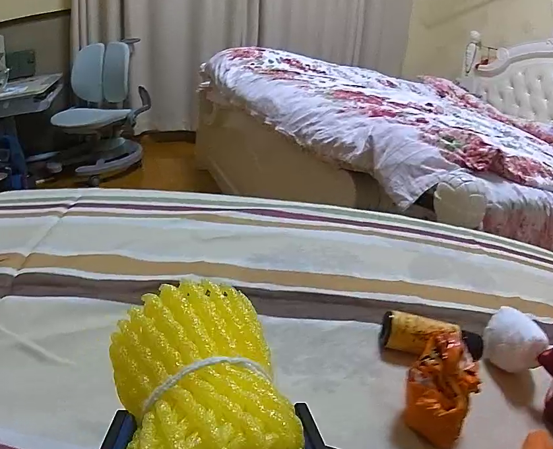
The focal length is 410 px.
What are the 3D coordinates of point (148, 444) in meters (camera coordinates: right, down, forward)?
(-0.029, 0.050, 0.079)

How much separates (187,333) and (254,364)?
0.070 feet

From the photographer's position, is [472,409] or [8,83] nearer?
[472,409]

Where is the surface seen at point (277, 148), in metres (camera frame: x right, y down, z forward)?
(0.008, -0.251, 1.310)

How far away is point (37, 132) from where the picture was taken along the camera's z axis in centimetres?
230.5

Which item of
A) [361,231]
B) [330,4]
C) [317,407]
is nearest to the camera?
[317,407]

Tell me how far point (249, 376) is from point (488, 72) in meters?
3.141

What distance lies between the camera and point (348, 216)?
1.373 feet

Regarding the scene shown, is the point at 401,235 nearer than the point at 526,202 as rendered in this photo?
Yes

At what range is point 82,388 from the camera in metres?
0.182

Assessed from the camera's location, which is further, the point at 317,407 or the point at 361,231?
the point at 361,231

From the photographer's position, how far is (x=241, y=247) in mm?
333

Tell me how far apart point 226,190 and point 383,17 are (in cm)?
211.5

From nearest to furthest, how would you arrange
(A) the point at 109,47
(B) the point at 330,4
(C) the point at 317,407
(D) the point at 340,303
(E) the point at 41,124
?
(C) the point at 317,407 → (D) the point at 340,303 → (A) the point at 109,47 → (E) the point at 41,124 → (B) the point at 330,4

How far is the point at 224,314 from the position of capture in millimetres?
118

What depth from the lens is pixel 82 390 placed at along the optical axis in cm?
18.1

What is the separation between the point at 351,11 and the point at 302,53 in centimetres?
54.8

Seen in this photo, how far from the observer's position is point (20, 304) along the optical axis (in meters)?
0.233

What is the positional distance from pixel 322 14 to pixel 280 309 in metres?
2.983

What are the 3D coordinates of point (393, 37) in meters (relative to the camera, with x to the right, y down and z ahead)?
(0.996, -1.582, 3.006)

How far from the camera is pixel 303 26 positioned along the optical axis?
2723mm

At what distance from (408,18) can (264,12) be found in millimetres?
1265

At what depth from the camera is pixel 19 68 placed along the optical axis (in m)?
2.150
